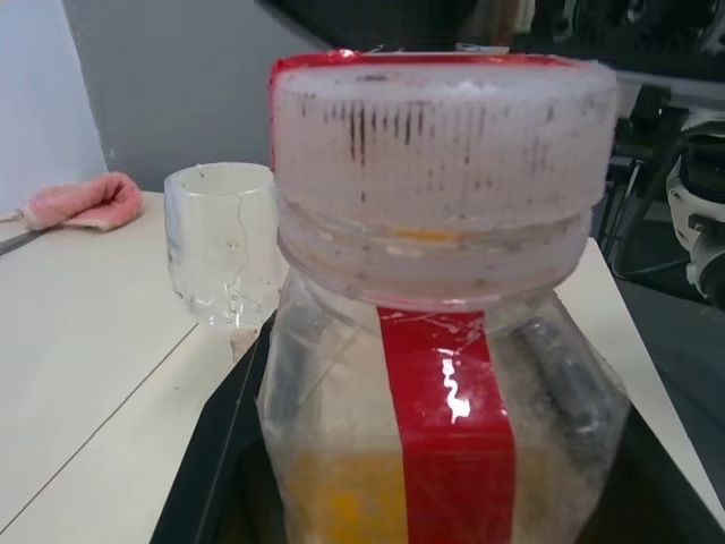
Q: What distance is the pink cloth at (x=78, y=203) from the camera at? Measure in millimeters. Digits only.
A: 615
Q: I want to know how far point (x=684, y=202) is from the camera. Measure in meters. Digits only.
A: 0.258
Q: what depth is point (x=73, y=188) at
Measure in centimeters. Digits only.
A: 63.6
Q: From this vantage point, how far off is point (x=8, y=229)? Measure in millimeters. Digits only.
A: 591
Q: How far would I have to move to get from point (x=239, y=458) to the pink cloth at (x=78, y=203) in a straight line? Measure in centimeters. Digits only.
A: 68.7
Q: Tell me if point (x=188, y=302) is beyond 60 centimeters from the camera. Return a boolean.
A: false
